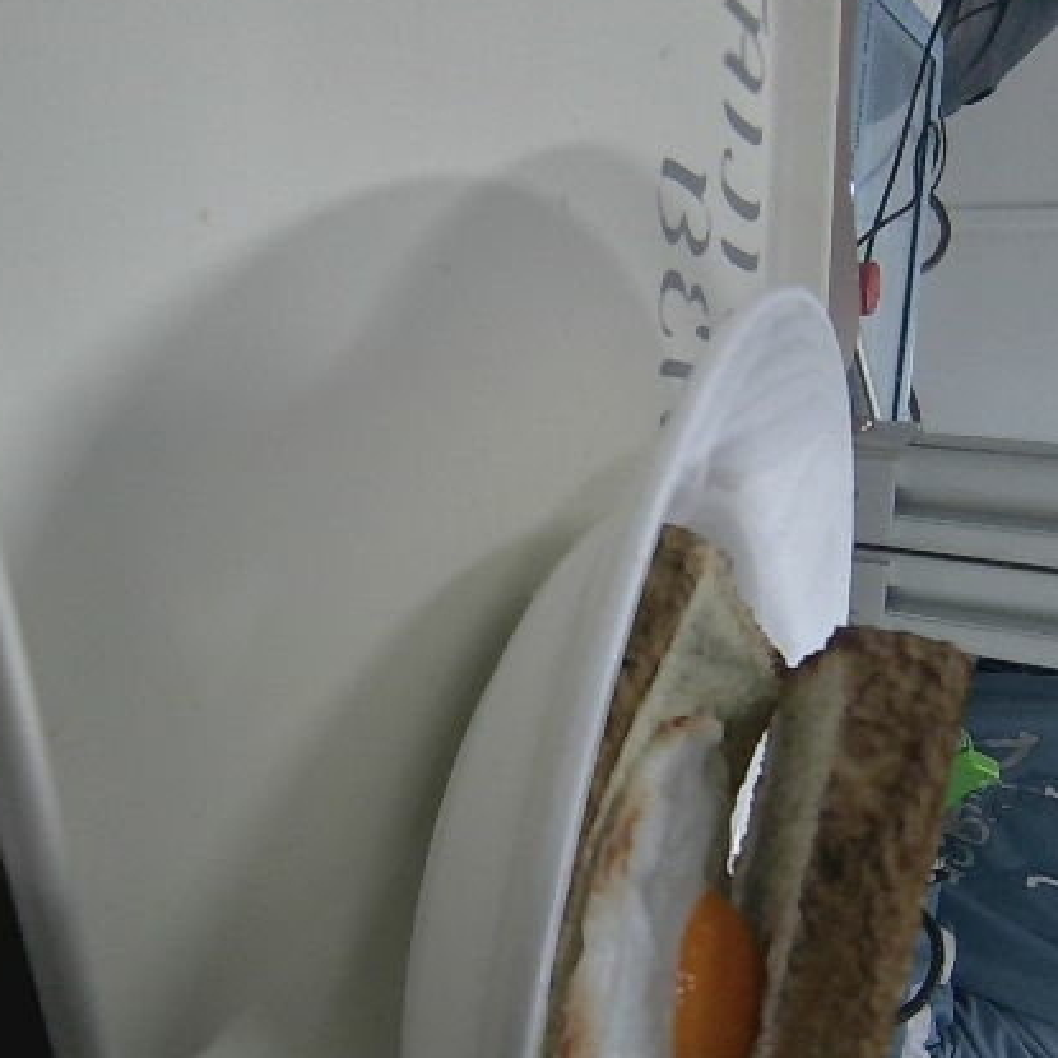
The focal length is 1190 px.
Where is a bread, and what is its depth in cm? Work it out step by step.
Position in the image: (837, 855)
Endpoints: (740, 908), (911, 947)
Span in pixels = sqrt((911 - 740)**2 + (947 - 908)**2) = 175 px
True span ~ 1.9 cm
Distance = focal length * true span / span in pixels = 1190 * 1.9 / 175 = 12.9 cm
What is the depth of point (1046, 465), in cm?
33.0
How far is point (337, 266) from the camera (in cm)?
15.1
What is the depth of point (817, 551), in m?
0.24
